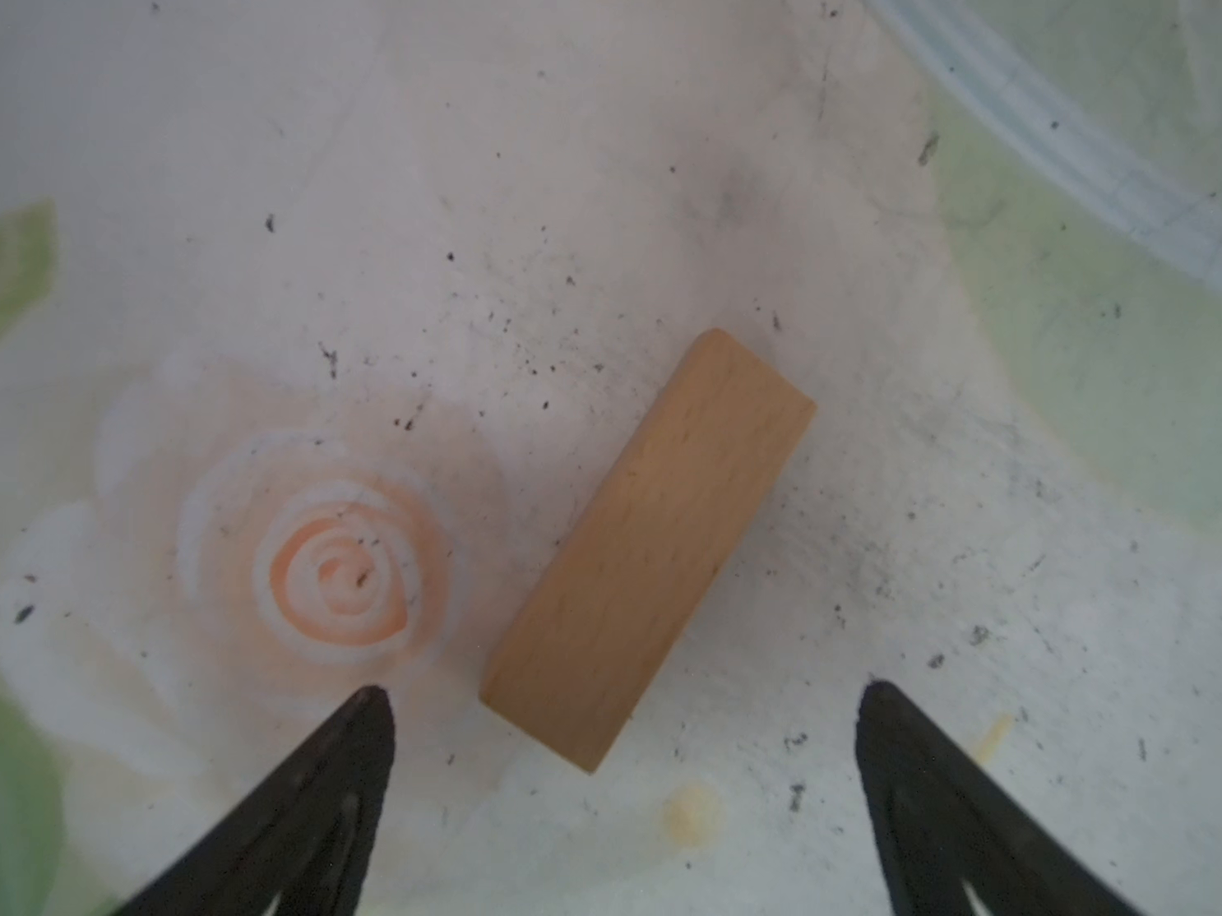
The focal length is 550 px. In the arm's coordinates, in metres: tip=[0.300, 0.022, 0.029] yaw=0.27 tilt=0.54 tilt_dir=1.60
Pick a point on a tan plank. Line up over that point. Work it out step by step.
Tan plank: pixel (591, 636)
Where the gripper would land: (621, 710)
Error right in the image ≈ -0.006 m
Error up in the image ≈ 0.012 m
Image right, in the arm's axes = (cos(yaw), sin(yaw)) = (cos(0.27), sin(0.27)) = (0.964, 0.267)
Image up, in the arm's axes = (-sin(yaw), cos(yaw)) = (-0.267, 0.964)
Move = error right × image right + error up × image up = -0.006 × (0.964, 0.267) + 0.012 × (-0.267, 0.964) = (-0.009, 0.010) m
Goal = tip + move = (0.300, 0.022) + (-0.009, 0.010) = (0.291, 0.032) m
Distance to move = √((-0.009)² + 0.010²) = 0.013 m
Lined up to begin with (within 0.02 m)? 0.013 < 0.02, so yes
